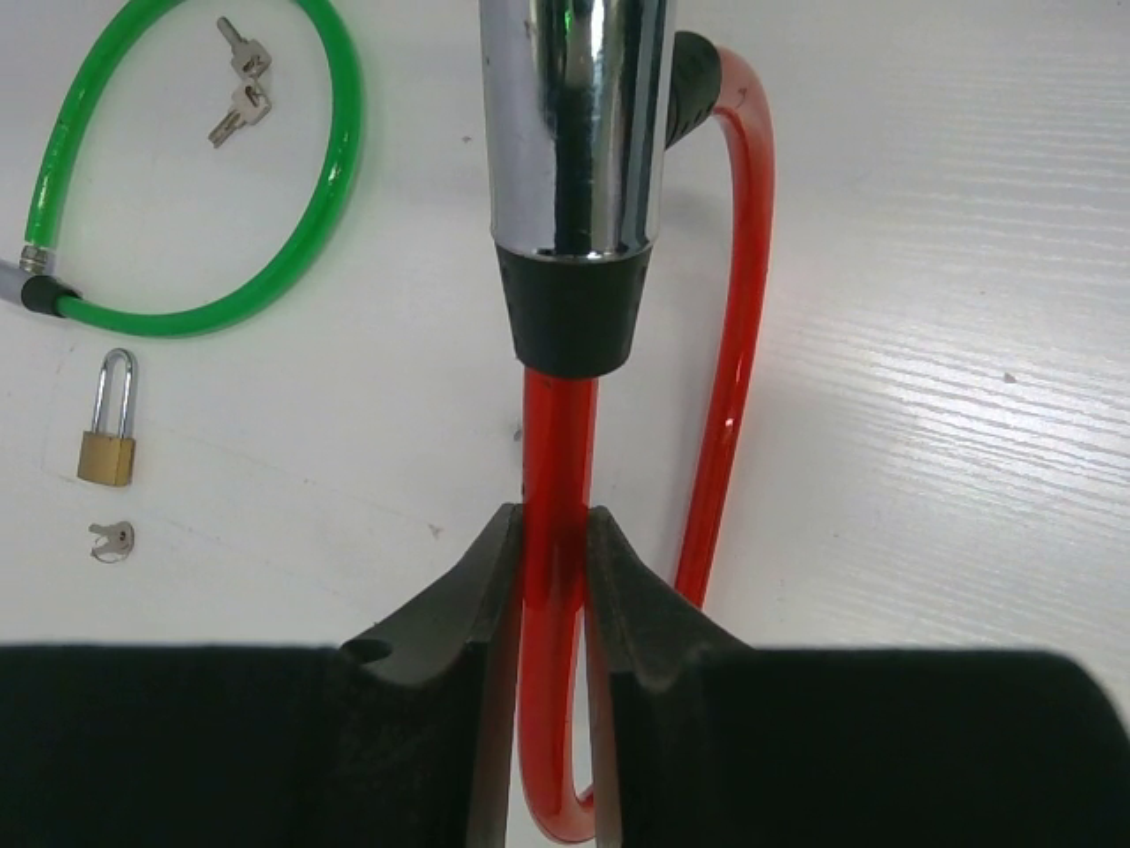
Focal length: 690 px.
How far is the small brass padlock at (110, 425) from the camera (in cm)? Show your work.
Physical size ≈ 7.4 cm
Opposite edges: (103, 485), (120, 348)
Size in pixels = √((120 − 103)² + (485 − 348)²) = 138 px
Depth = focal length × physical size / size in pixels = 690 × 7.4 / 138 = 37.0 cm
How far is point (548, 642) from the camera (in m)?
0.136
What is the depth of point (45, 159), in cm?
37.7
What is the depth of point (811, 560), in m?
0.252
